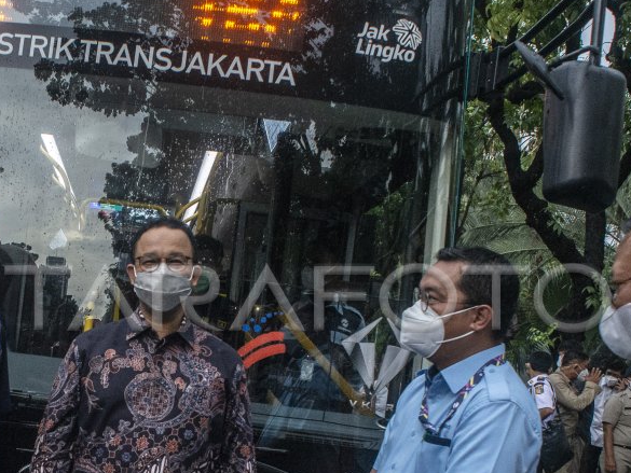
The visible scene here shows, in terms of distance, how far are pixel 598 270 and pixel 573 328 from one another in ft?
17.3

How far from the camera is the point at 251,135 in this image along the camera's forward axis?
150 inches

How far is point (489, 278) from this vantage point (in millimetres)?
2882

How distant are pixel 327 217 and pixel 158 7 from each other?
1.01m

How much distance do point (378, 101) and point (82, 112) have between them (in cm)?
111

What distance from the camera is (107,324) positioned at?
9.96 ft

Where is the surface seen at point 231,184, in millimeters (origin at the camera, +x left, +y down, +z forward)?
(313, -192, 3779)

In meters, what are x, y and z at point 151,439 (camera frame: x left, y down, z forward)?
(0.47, 0.59, 2.89)

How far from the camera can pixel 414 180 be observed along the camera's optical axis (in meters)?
3.99

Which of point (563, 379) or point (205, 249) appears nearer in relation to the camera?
point (205, 249)

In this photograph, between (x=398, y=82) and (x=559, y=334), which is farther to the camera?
(x=559, y=334)

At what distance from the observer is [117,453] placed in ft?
9.44

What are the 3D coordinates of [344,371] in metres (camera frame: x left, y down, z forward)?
(-0.11, 0.51, 3.82)

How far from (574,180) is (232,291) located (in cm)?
125

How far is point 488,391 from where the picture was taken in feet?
8.63

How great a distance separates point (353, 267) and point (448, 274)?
101 centimetres

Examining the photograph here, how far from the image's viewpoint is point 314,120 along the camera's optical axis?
386 centimetres

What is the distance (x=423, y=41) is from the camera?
402cm

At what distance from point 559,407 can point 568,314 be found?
5.48 feet

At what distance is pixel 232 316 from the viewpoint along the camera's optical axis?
3719mm

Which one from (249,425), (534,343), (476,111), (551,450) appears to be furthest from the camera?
(534,343)

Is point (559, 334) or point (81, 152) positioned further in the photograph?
point (559, 334)

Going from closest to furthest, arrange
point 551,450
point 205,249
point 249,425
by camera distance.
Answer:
point 249,425 < point 205,249 < point 551,450
